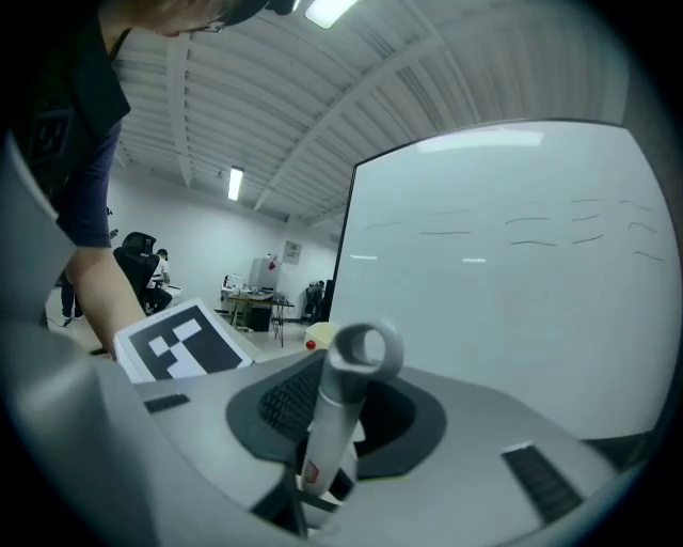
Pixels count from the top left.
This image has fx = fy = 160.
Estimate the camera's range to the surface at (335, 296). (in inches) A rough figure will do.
24 in.

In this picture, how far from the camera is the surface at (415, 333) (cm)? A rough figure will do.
38 cm.

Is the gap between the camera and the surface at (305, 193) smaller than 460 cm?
Yes.

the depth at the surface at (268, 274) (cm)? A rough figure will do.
348 cm.

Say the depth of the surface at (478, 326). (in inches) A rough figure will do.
11 in.

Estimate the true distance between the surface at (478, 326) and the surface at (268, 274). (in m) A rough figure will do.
3.75 m.

